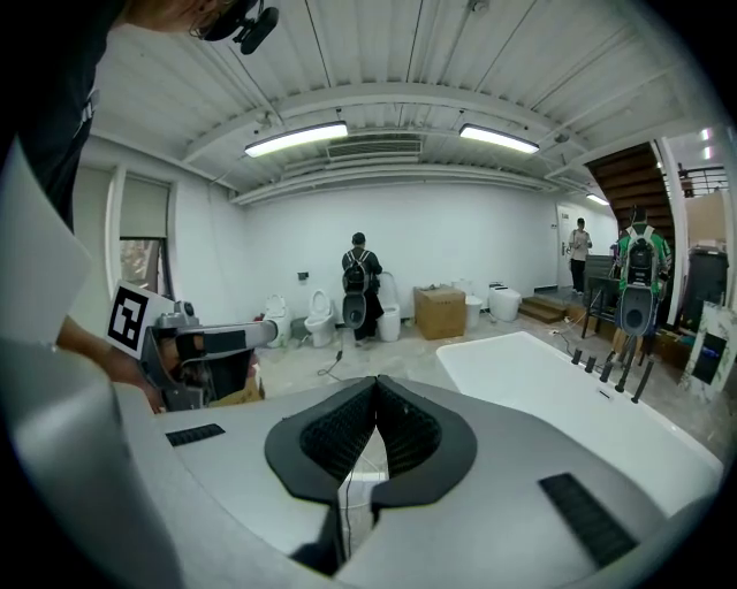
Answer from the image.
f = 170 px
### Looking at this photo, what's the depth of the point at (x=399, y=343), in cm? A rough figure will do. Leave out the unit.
240

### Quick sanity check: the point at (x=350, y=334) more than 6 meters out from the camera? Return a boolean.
false

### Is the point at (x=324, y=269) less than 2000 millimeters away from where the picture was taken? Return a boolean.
false

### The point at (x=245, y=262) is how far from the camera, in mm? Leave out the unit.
2892

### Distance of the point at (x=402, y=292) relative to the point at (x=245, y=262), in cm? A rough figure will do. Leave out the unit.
308

